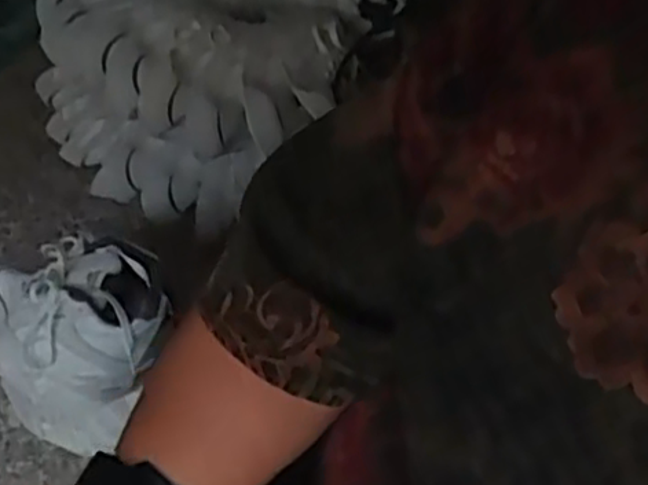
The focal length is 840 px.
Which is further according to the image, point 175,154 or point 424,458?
point 175,154

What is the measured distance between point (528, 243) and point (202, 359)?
16.8 centimetres

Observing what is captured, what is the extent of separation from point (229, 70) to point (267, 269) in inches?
23.25

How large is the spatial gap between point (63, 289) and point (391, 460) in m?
0.459

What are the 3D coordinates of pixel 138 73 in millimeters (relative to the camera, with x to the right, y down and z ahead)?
(-200, -183, 887)

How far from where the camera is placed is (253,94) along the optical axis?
0.853 metres

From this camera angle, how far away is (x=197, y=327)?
365 mm

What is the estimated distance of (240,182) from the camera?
3.290 feet

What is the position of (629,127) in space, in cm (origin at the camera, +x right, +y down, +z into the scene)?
(7.8, -3.0, 22.1)

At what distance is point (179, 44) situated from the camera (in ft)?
2.910

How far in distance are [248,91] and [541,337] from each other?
64.2 centimetres

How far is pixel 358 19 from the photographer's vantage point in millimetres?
1001

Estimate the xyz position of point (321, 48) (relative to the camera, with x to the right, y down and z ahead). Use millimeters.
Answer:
(-4, -217, 938)

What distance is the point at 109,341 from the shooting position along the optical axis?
724mm

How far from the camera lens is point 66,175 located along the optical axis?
42.49 inches

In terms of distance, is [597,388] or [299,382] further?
[299,382]

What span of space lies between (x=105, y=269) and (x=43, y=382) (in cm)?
13.7

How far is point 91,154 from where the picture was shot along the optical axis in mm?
1054

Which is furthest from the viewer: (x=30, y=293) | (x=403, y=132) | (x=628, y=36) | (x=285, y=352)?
(x=30, y=293)

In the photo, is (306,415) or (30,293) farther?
(30,293)

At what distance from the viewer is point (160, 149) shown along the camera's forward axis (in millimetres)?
953

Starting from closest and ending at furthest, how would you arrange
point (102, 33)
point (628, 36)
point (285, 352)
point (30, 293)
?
point (628, 36)
point (285, 352)
point (30, 293)
point (102, 33)

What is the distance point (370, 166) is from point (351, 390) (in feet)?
0.350
